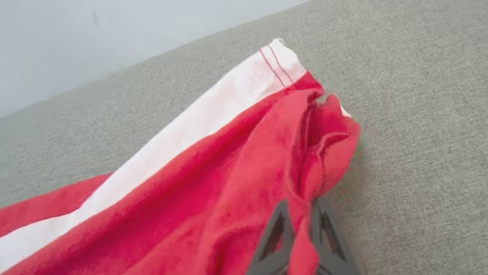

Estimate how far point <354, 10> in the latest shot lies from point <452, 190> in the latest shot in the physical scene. 205 mm
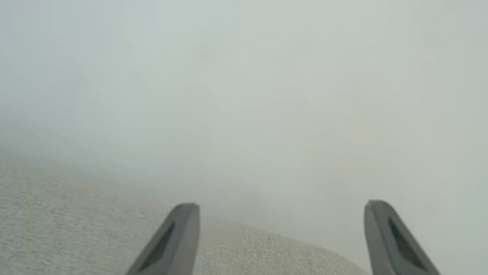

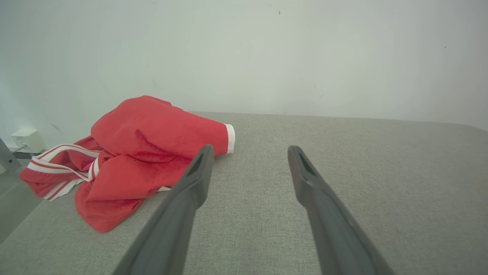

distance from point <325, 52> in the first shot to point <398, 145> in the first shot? 116 mm
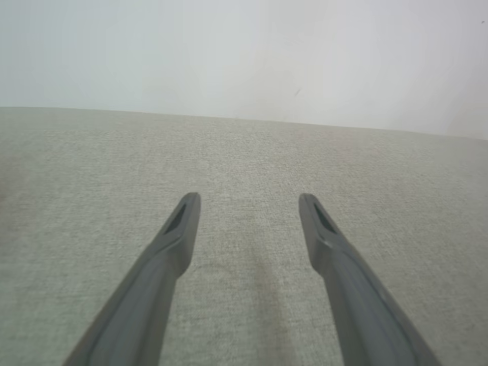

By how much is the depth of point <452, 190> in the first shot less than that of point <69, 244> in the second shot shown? 138 mm
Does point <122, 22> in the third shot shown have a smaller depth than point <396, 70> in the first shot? no
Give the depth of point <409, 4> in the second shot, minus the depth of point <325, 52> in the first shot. 106 mm
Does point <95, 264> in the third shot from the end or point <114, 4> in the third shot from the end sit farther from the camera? point <114, 4> in the third shot from the end
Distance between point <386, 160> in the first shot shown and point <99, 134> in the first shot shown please 214 mm
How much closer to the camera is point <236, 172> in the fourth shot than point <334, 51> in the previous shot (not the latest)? 363 mm
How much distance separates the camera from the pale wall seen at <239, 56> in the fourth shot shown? 456 mm
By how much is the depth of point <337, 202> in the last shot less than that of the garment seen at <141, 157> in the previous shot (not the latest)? 64 mm
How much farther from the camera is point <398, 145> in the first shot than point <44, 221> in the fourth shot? 34 mm
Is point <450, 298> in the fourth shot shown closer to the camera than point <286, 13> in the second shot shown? yes
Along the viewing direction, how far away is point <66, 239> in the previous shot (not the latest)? 211 mm
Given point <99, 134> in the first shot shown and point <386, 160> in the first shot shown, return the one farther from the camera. point <99, 134> in the first shot shown
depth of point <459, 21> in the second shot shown 372 mm
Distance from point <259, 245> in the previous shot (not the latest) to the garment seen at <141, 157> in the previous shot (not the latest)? 197 mm
